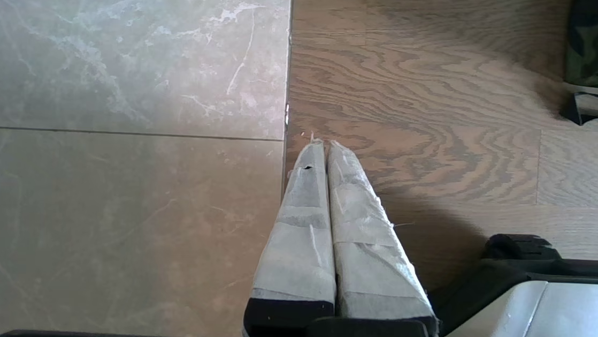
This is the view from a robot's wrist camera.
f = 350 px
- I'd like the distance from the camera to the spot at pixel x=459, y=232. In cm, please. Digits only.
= 61.3
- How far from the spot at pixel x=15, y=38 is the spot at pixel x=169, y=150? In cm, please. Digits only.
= 34.2
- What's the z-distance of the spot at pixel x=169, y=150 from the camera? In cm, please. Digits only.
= 61.1
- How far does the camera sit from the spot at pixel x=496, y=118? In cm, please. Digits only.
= 60.7
